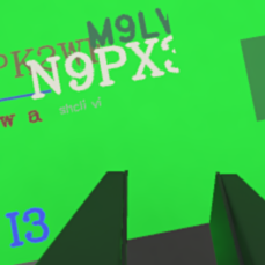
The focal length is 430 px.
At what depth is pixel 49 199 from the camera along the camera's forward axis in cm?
12.6

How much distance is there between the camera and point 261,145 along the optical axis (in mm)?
129

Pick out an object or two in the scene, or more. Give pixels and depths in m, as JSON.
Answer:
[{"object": "box", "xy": [97, 44], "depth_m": 0.125}]

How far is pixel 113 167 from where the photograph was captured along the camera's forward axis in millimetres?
127

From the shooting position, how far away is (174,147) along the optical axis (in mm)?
128
